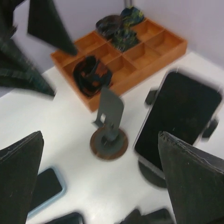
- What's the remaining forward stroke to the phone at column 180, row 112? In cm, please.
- 8.0 cm
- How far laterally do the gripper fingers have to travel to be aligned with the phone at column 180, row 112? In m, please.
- 0.101 m right
